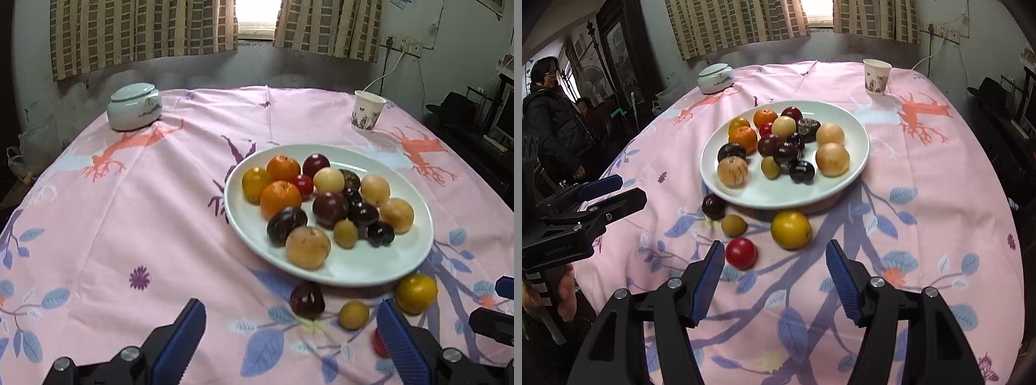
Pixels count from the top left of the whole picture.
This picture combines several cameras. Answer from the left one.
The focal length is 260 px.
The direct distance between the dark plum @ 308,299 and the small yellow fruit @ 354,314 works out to 4.2 cm.
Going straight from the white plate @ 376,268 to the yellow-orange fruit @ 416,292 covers 5.7 cm.
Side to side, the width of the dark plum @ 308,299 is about 3.1 cm.
